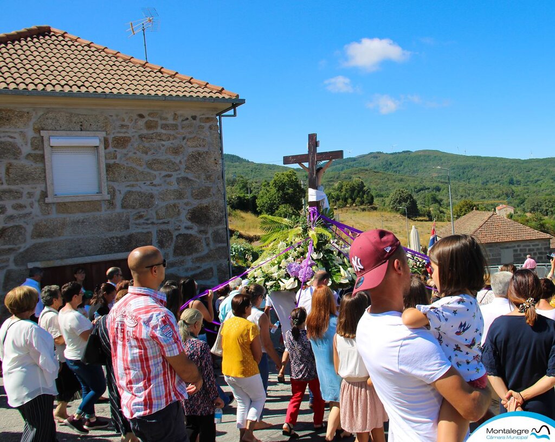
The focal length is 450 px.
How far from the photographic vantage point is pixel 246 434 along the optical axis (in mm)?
4316

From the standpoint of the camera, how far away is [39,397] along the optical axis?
12.5 ft

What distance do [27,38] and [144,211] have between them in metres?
4.68

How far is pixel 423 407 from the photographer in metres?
1.78

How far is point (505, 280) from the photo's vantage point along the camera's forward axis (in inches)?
162

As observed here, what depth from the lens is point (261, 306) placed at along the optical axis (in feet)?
19.5

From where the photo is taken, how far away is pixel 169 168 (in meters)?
9.04

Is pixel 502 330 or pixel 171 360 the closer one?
pixel 171 360

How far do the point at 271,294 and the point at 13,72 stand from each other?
6080mm

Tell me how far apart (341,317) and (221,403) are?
1.26m

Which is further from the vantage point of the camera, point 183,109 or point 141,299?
point 183,109

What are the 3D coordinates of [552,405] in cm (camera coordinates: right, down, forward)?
(192, 129, 314)

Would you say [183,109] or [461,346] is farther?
[183,109]

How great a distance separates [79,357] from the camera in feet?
15.9

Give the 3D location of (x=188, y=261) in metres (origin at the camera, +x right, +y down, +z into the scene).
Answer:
(-1.82, 0.83, 9.19)

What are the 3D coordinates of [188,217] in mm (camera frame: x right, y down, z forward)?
(-1825, -67, 9227)

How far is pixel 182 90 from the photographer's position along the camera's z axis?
904 cm

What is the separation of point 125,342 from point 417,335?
1.87 meters

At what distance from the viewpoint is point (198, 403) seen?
12.4 feet

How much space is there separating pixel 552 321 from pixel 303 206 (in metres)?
3.71

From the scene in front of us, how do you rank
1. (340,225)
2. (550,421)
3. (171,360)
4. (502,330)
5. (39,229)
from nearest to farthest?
(550,421), (171,360), (502,330), (340,225), (39,229)

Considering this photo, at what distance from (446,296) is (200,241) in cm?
756

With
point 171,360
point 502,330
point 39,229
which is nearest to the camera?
point 171,360
